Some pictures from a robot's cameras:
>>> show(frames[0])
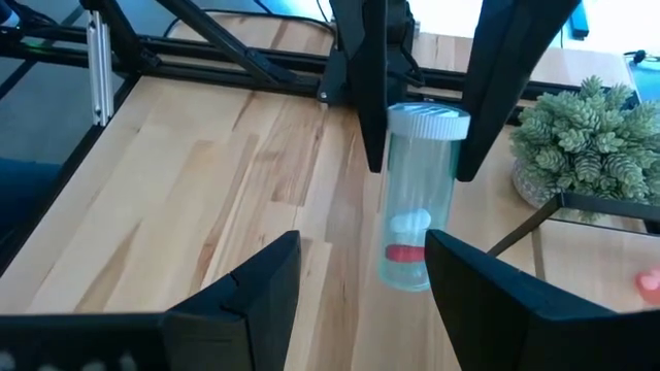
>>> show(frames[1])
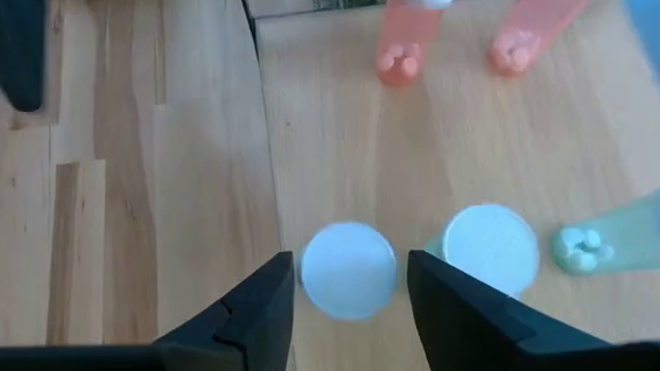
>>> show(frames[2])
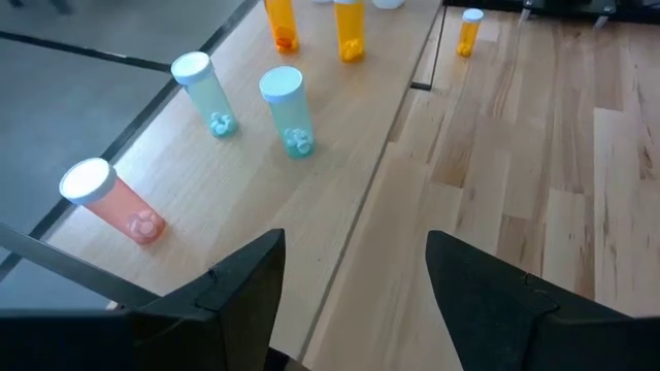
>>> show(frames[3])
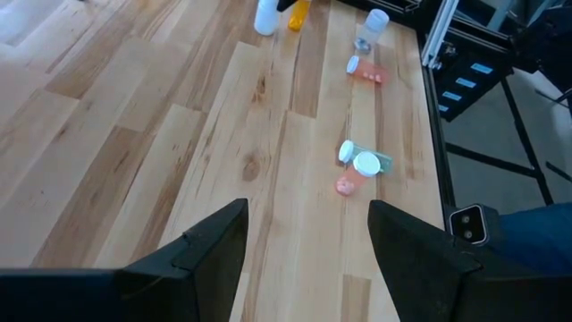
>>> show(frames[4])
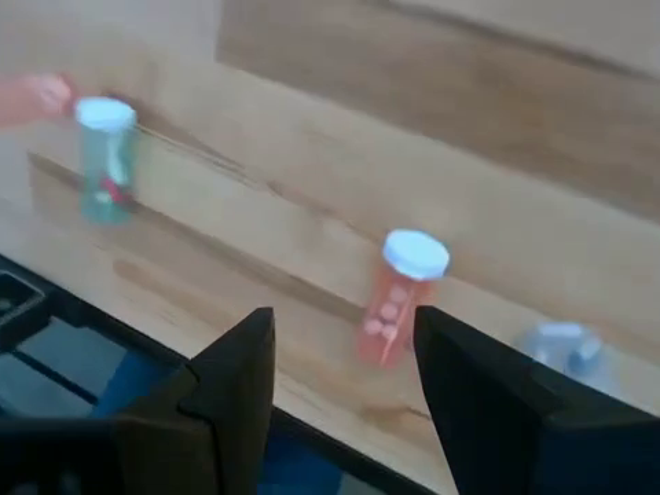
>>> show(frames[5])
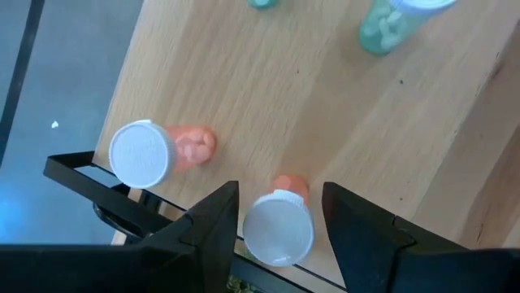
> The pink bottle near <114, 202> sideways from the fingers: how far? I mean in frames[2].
Should be 13.0 centimetres to the left.
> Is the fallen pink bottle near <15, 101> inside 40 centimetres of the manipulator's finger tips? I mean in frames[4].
yes
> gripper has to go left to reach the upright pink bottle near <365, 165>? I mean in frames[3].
no
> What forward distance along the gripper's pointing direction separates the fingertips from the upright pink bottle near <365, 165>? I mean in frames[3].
Something like 18.1 centimetres.
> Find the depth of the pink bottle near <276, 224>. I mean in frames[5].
Looks like 9.4 centimetres.
